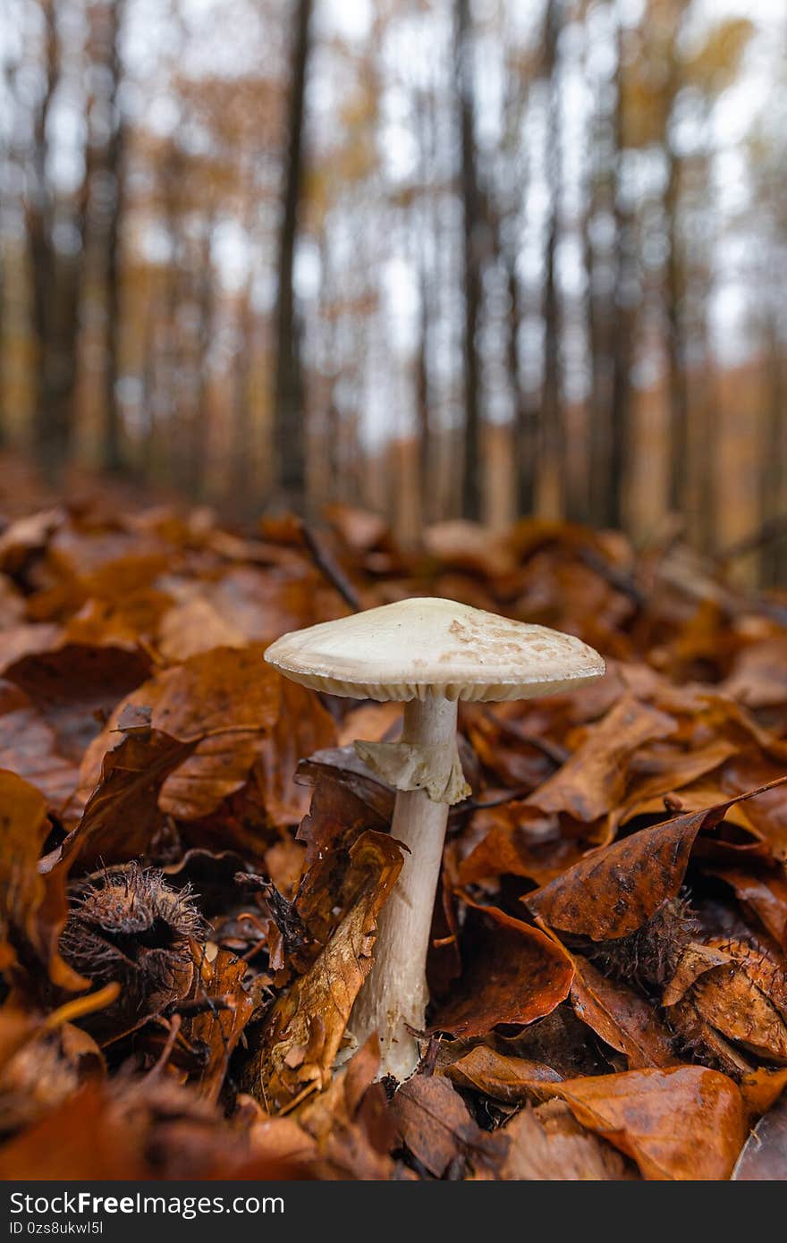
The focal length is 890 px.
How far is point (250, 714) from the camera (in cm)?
23.2
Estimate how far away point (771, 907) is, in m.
0.206
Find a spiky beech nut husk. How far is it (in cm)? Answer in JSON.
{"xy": [132, 943], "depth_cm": 17.3}
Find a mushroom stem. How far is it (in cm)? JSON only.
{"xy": [407, 905], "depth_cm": 20.2}
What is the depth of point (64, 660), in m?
0.250
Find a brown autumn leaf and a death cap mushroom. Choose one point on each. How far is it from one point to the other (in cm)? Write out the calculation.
Brown autumn leaf: at (324, 990), depth ≈ 18.1 cm
Death cap mushroom: at (421, 759), depth ≈ 20.1 cm
Gap across the image ≈ 4.9 cm
Depth gap = 20.1 - 18.1 = 2.0 cm
Distance = sqrt(gap across the image^2 + depth gap^2) = sqrt(4.9^2 + 2.0^2) = 5.3 cm
